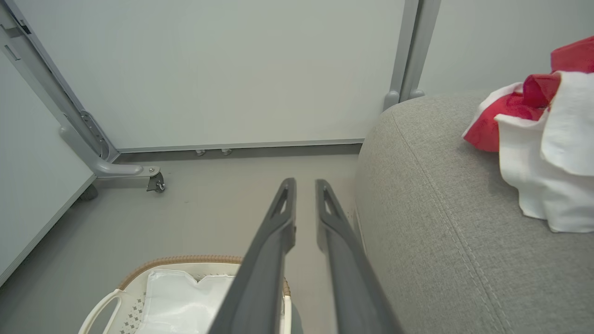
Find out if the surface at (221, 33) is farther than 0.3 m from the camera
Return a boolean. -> True
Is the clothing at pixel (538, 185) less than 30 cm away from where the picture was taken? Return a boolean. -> True
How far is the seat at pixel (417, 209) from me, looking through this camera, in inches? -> 9.6 in.
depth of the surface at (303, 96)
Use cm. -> 63.1 cm.
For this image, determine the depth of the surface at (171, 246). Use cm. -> 56.2 cm.
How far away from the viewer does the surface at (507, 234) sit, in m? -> 0.178 m.
